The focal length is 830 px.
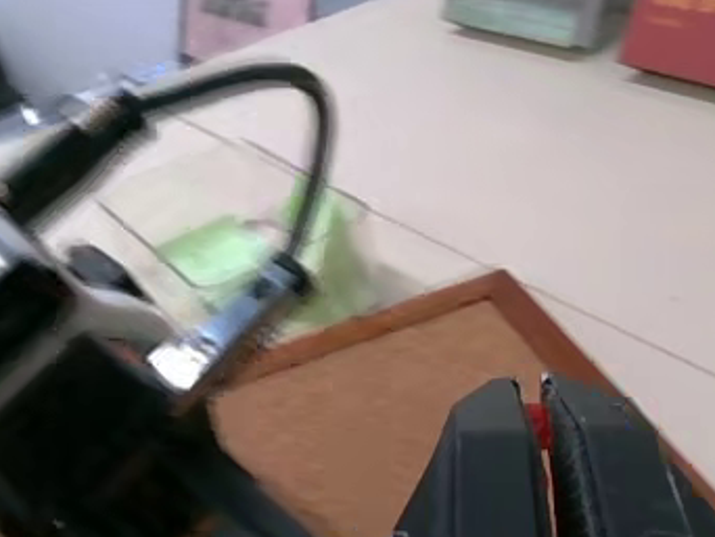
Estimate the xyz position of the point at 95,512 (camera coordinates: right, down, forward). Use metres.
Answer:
(-0.055, 0.052, 0.176)

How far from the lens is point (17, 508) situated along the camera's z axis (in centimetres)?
17.8

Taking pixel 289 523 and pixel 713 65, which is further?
pixel 713 65

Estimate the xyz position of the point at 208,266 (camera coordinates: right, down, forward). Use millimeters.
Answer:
(-80, 0, 460)

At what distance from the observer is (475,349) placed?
0.371m

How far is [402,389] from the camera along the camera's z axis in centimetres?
35.7

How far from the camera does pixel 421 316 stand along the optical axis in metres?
0.397

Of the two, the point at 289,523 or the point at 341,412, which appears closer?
the point at 289,523

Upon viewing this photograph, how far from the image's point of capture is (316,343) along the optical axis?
39.4 centimetres

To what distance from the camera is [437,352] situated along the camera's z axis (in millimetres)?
376

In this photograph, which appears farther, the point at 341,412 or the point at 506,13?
the point at 506,13

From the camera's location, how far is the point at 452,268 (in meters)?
0.450

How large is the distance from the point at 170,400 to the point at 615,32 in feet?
2.092

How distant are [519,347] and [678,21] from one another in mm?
343

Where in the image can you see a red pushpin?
(540, 423)

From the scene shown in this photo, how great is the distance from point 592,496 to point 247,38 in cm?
102.4

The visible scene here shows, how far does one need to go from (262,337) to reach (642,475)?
0.431 feet

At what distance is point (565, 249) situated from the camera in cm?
44.5
